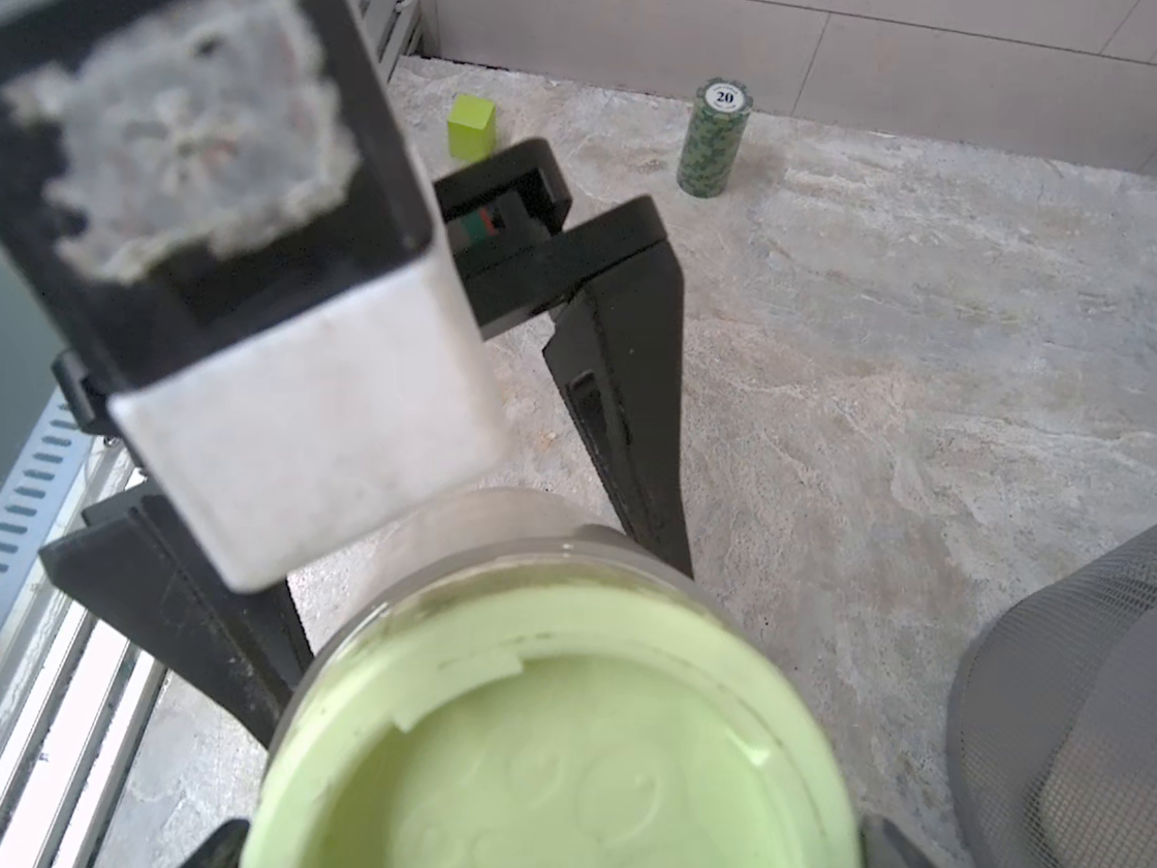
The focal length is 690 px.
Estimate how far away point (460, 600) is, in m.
0.082
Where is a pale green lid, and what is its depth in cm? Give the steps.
Pixel: (551, 842)
Opposite edges: (261, 799), (847, 799)
Apparent span = 847 − 261 = 586 px
Physical span ≈ 7.1 cm
Distance = focal length × physical span / apparent span = 690 × 7.1 / 586 = 8.4 cm
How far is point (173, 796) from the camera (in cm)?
35.6
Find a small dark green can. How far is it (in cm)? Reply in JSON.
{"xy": [723, 101], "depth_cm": 49.3}
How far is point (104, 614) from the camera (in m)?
0.142
